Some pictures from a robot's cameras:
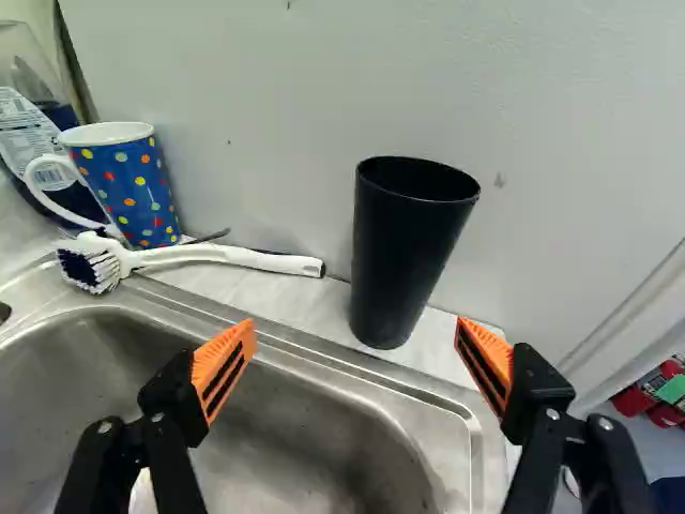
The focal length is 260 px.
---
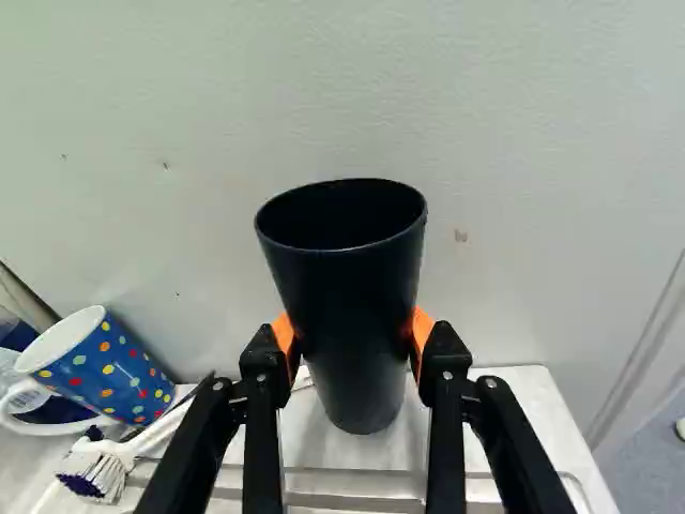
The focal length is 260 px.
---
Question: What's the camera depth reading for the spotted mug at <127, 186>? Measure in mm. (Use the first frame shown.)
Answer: 280

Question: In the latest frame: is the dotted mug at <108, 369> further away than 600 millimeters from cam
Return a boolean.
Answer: False

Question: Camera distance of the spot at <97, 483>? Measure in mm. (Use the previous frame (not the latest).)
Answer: 81

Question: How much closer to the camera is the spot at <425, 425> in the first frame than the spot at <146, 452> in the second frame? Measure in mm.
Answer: 67

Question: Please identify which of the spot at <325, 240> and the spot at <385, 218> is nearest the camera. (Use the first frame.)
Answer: spot at <385, 218>

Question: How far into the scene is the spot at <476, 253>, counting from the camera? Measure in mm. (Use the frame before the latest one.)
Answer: 265

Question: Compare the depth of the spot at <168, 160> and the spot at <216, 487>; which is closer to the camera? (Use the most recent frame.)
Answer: spot at <168, 160>

